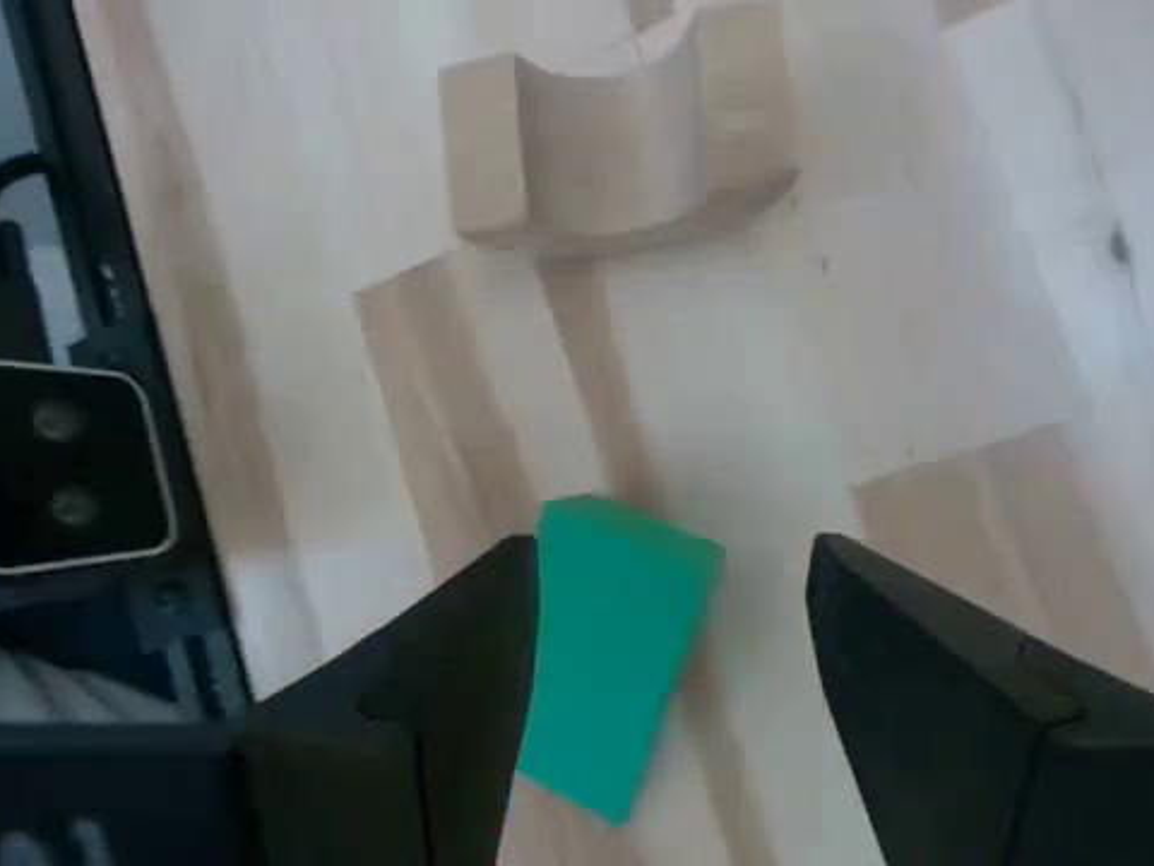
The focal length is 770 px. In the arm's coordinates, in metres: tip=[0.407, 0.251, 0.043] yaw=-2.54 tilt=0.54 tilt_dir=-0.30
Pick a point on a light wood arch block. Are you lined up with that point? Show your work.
Light wood arch block: pixel (616, 133)
Spot straight below the gripper: (712, 550)
Error right in the image: about -0.014 m
Error up in the image: about 0.070 m
Image right, in the arm's axes = (cos(yaw), sin(yaw)) = (cos(-2.54), sin(-2.54)) = (-0.824, -0.566)
Image up, in the arm's axes = (-sin(yaw), cos(yaw)) = (0.566, -0.824)
Move = error right * image right + error up * image up = -0.014 * (-0.824, -0.566) + 0.070 * (0.566, -0.824) = (0.051, -0.050) m
New position = tip + move = (0.407, 0.251) + (0.051, -0.050) = (0.458, 0.201) m
Distance to move = sqrt(0.051^2 + (-0.050)^2) = 0.071 m
Lined up (within 0.02 m)? 0.071 >= 0.02, so no
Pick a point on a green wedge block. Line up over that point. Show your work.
Green wedge block: pixel (611, 655)
Spot straight below the gripper: (712, 550)
Error right in the image: about -0.017 m
Error up in the image: about -0.018 m
Image right, in the arm's axes = (cos(yaw), sin(yaw)) = (cos(-2.54), sin(-2.54)) = (-0.824, -0.566)
Image up, in the arm's axes = (-sin(yaw), cos(yaw)) = (0.566, -0.824)
Move = error right * image right + error up * image up = -0.017 * (-0.824, -0.566) + (-0.018) * (0.566, -0.824) = (0.004, 0.024) m
New position = tip + move = (0.407, 0.251) + (0.004, 0.024) = (0.411, 0.275) m
Distance to move = sqrt(0.004^2 + 0.024^2) = 0.024 m
Lined up already (within 0.02 m)? 0.024 >= 0.02, so no
